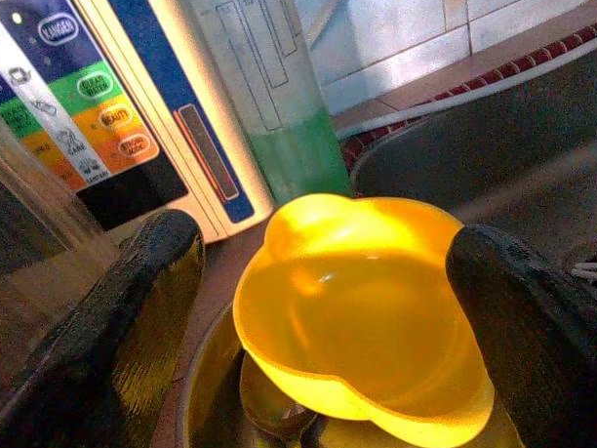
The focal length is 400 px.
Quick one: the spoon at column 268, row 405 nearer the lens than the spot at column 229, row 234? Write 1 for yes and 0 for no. 1
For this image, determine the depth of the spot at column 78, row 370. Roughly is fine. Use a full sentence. The photo places the spot at column 78, row 370 at a depth of 0.06 m.
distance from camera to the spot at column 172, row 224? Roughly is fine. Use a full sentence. From where the picture was taken, the spot at column 172, row 224 is about 0.09 m away.
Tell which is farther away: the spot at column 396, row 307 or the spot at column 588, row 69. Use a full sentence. Between the spot at column 396, row 307 and the spot at column 588, row 69, the greater distance from the camera belongs to the spot at column 588, row 69.
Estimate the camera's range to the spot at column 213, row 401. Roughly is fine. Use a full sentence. The spot at column 213, row 401 sits 0.19 m from the camera.
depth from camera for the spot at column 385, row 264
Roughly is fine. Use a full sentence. In this image, the depth of the spot at column 385, row 264 is roughly 0.22 m.
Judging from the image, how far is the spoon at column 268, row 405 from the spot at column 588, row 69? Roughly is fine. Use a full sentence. Measured point to point, the spoon at column 268, row 405 and the spot at column 588, row 69 are 0.47 m apart.
